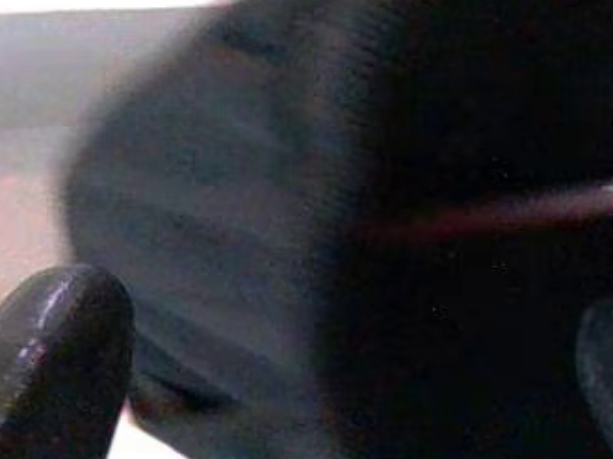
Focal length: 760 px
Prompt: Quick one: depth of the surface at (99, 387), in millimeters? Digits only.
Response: 83

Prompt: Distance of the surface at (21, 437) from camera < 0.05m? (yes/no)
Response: no

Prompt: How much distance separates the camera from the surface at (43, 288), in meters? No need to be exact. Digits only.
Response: 0.09

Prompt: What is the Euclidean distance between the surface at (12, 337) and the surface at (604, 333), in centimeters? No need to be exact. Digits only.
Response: 7

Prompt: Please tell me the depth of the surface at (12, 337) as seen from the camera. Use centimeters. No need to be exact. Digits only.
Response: 7

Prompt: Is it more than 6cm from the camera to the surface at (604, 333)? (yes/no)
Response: yes

